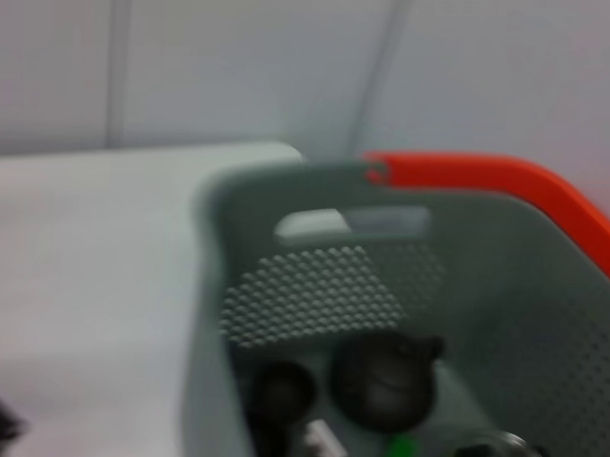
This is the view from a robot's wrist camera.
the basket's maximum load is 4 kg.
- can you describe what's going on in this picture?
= it's a blurry view of a grey-green plastic basket with a red handle, next to a white surface. inside the basket are some dark rounded objects along with a few smaller white, green and shiny bits. the background is a plain pale grey wall or panel.
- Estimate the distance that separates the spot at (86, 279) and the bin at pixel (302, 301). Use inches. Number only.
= 7.4
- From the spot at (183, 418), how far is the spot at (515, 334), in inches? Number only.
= 9.7
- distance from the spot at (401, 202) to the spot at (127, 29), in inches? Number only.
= 12.5
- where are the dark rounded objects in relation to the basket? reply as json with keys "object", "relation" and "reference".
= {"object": "dark rounded objects", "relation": "in", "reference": "basket"}
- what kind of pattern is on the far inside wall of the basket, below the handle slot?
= rows of small holes
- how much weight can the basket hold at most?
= the basket can hold at most 4 kg.
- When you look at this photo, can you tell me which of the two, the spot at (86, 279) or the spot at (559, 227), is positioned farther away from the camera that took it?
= spot at (86, 279)
